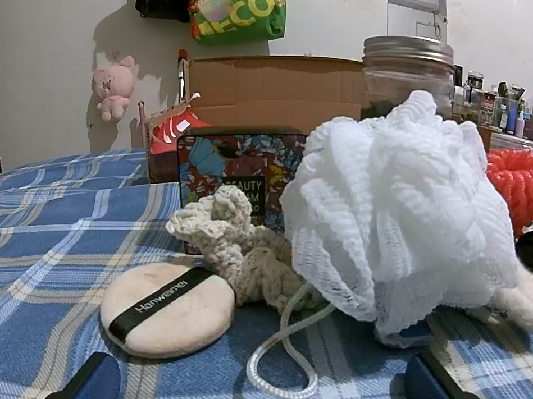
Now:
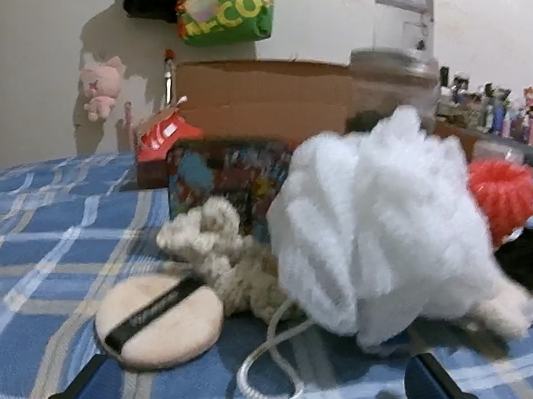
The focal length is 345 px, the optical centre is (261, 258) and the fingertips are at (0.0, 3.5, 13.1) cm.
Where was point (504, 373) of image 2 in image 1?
[526, 368]
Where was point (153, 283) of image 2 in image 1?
[162, 272]
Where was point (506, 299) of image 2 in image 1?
[528, 289]
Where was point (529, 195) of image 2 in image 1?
out of view
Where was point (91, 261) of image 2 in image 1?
[100, 252]
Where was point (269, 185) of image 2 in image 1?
[282, 174]
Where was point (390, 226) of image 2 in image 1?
[409, 205]
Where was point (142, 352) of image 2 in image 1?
[147, 342]
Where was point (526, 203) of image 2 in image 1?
out of view
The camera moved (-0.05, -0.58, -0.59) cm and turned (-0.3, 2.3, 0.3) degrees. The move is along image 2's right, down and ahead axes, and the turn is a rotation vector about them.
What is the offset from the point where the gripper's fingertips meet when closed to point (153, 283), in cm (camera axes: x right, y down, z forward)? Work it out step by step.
Match in image 1: (162, 272)
Lens distortion: small
With the camera's turn undone = (162, 272) rotated by (0.3, -2.3, -0.3) degrees = (147, 271)
Parallax in y = 271 - 283 = -12 px
Pixels from centre = 271 - 258 = 13 px
Depth = (focal length · move down - pixels from centre · move ahead) / parallax = (345 · (-0.58) - 13 · (-0.59)) / (-12) = (-200.1 - (-7.67)) / (-12) = -192.43 / (-12) = 16.0 cm
Right of the camera ≈ -5.2 cm
Down from the camera ≈ 1.2 cm
From the fingertips = (right, down, depth) - fingertips = (-5.2, 1.2, 16.0) - (0.0, 3.5, 13.1) = (-5.2, -2.3, 2.9) cm
Between the fingers? no
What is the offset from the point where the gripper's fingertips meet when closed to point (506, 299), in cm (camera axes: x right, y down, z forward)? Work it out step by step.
Match in image 1: (528, 289)
Lens distortion: too large to triangulate
Depth ≈ 13.6 cm
Right of the camera ≈ 11.9 cm
Down from the camera ≈ 2.0 cm
From the fingertips = (right, down, depth) - fingertips = (11.9, 2.0, 13.6) - (0.0, 3.5, 13.1) = (11.9, -1.5, 0.5) cm
Between the fingers? no
